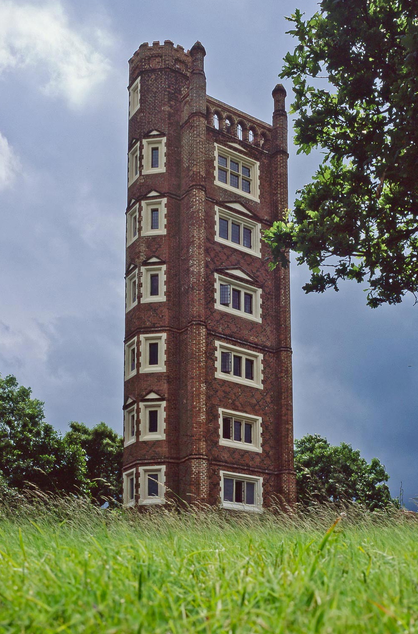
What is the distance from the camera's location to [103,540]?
8.59 m

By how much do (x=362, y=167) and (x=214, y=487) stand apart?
1882 cm

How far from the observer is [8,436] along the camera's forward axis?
42650 mm

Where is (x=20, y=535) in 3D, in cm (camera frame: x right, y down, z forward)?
(-199, 231, 732)

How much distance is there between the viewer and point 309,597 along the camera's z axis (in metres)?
5.38

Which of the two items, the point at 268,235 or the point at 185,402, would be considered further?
the point at 185,402

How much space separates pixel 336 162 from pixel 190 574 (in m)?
12.9

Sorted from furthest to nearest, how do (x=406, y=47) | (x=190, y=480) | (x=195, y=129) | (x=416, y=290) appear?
1. (x=195, y=129)
2. (x=190, y=480)
3. (x=416, y=290)
4. (x=406, y=47)

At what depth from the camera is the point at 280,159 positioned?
130ft

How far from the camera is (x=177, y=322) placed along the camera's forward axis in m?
34.2

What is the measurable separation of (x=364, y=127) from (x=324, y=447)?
3880cm

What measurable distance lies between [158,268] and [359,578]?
2947 cm

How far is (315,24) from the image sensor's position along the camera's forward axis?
16.6m

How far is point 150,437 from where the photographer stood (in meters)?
32.2

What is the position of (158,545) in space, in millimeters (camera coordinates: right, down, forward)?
(-609, 2736, 8318)

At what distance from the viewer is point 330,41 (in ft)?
53.8

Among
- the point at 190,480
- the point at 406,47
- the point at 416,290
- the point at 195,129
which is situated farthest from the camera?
the point at 195,129

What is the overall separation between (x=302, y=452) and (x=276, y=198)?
2224cm

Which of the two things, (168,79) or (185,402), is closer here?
(185,402)

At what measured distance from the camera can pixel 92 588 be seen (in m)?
5.66

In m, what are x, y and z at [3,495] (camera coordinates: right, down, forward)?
(-7.59, 6.57, 25.60)

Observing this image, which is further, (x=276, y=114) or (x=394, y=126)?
(x=276, y=114)

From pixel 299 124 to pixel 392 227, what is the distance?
11.2 feet
